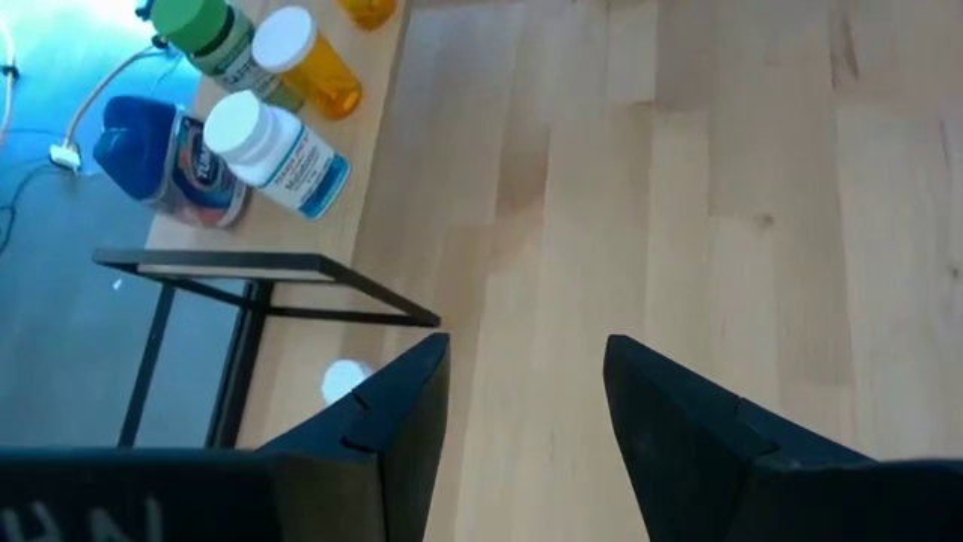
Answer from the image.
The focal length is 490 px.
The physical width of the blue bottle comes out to 6 centimeters.
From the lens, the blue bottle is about 29 centimeters away.
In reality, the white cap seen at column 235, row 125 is 4 centimeters wide.
